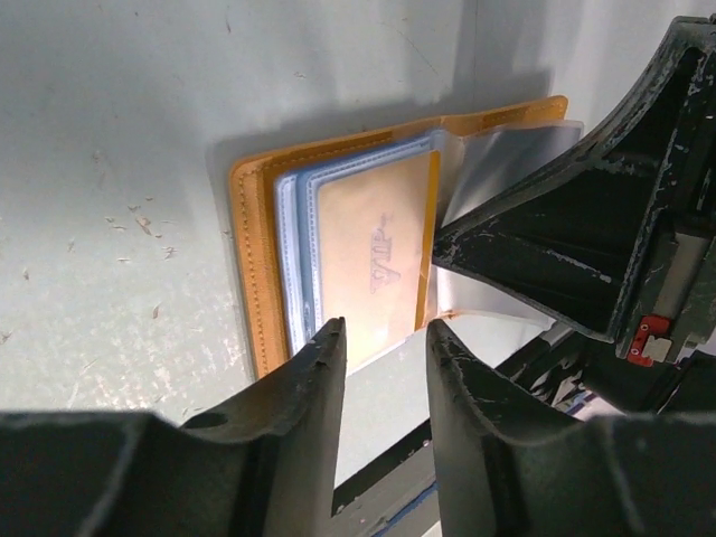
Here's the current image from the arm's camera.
> Hey, is the credit card at (x=373, y=252) within 6.1 centimetres of your fingertips right now? (Y/N)
Y
> right of the claw: the card holder at (x=248, y=264)? (Y/N)
N
> Estimate depth: the card holder at (x=248, y=264). [centimeters] Reply in plain English.
From the lens, the card holder at (x=248, y=264) is about 15.4 centimetres away.
